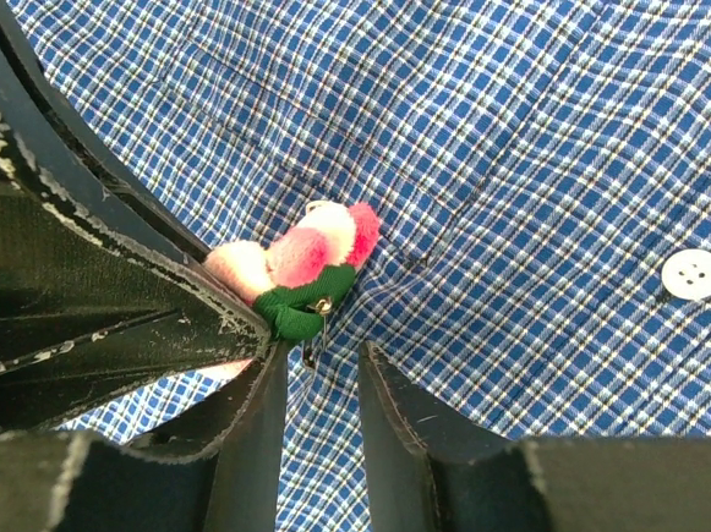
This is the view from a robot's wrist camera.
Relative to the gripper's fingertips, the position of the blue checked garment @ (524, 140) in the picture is higher.
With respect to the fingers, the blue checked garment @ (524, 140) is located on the right.
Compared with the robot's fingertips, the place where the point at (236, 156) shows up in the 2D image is higher.
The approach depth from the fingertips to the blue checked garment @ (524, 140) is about 0.031 metres.
